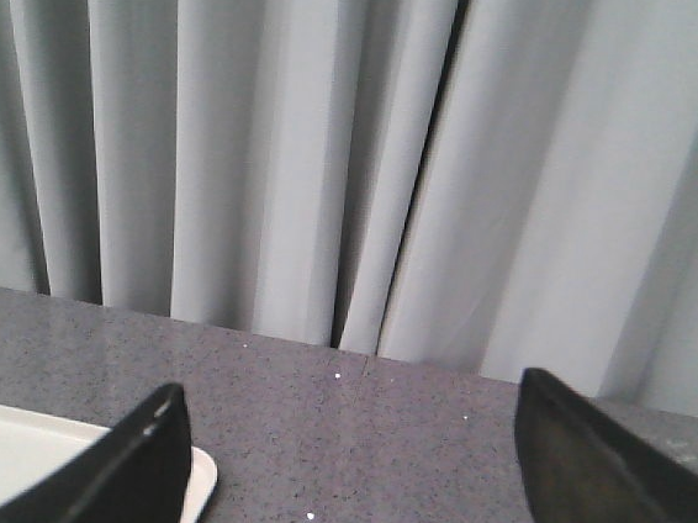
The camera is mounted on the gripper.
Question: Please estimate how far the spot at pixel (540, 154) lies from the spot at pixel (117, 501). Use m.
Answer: 0.583

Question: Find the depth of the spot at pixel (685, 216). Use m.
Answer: 0.573

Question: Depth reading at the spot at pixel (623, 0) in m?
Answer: 0.525

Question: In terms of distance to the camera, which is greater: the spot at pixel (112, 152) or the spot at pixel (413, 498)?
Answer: spot at pixel (112, 152)

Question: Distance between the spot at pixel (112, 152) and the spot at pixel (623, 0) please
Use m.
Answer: 0.511

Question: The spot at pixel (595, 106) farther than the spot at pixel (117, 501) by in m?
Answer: 0.482

